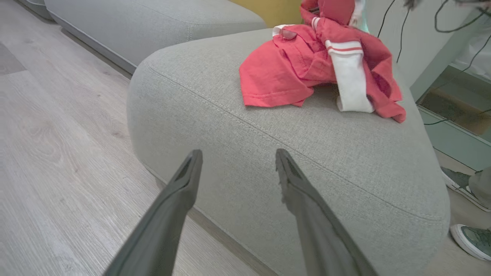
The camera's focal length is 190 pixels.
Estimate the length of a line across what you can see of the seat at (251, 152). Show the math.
Real size ≈ 55.0 cm
Opposite edges: (134, 152), (433, 152)
Size in the image = 433 - 134 = 299 px
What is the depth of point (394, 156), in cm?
25.3
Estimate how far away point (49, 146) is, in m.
0.51
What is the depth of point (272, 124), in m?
0.25
